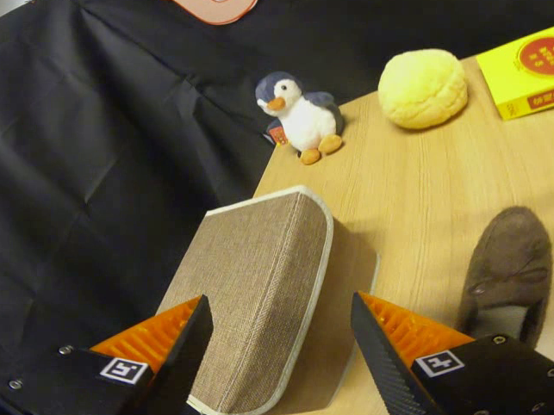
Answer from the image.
* **depth order the storage box at (258, 293) vs pixel (175, 232) - farther:** Pixel (175, 232).
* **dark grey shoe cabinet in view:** 0.
* **can see the wooden table:** 1.
* **range to pixel (196, 46):** 802 mm.
